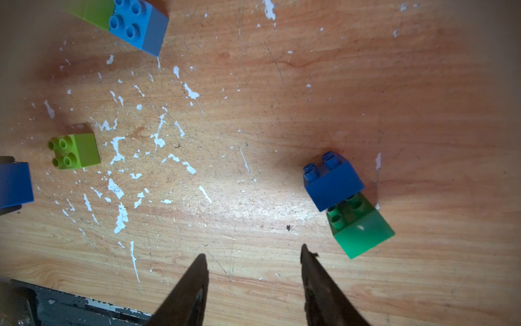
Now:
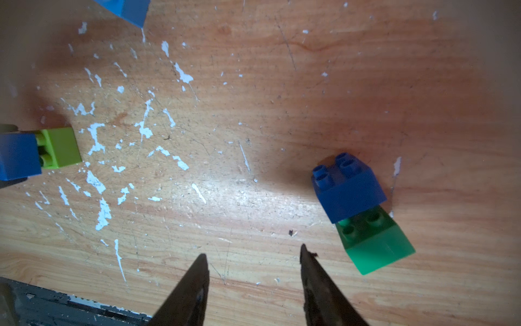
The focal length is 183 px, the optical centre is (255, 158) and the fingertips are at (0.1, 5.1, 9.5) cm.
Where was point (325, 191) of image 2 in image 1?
[311, 182]
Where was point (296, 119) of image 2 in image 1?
[287, 124]
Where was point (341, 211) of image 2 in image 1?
[326, 199]
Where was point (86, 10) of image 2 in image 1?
[114, 46]
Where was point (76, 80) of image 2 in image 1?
[103, 101]
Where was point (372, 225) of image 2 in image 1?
[355, 212]
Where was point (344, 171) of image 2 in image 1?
[327, 165]
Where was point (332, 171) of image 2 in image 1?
[319, 166]
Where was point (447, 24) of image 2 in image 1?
[406, 39]
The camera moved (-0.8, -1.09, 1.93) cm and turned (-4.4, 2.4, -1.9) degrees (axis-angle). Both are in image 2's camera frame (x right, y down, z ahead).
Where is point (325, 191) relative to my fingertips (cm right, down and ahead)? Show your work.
Same point in image 1: (311, 182)
Lens distortion: small
Corrected for the turn = (311, 182) rotated by (4.4, -2.4, 1.9) degrees = (302, 169)
Shift in x = 302 − 325 = -23 px
Pixels from centre = 302 − 255 = 47 px
Depth = (focal length × move right − pixels from centre × move ahead) ÷ shift = (183 × (-0.8) − 47 × 1.93) ÷ (-23) = (-146.4 − 90.71) ÷ (-23) = -237.11 ÷ (-23) = 10.3 cm
Right of the camera ≈ 4.0 cm
Down from the camera ≈ 1.7 cm
From the fingertips = (right, down, depth) − fingertips = (4.0, 1.7, 10.3) − (0.1, 5.1, 9.5) = (3.9, -3.4, 0.8) cm
Between the fingers? no
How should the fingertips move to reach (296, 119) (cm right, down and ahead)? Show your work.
Same point in image 1: (287, 124)
Lens distortion: small
Corrected for the turn = (287, 124) rotated by (4.4, -2.4, 1.9) degrees = (281, 110)
Shift in x = 281 − 296 = -15 px
Pixels from centre = 281 − 255 = 26 px
Depth = (focal length × move right − pixels from centre × move ahead) ÷ shift = (183 × (-0.8) − 26 × 1.93) ÷ (-15) = (-146.4 − 50.18) ÷ (-15) = -196.58 ÷ (-15) = 13.1 cm
Right of the camera ≈ 3.0 cm
Down from the camera ≈ -2.6 cm
From the fingertips = (right, down, depth) − fingertips = (3.0, -2.6, 13.1) − (0.1, 5.1, 9.5) = (2.9, -7.7, 3.6) cm
Between the fingers? no
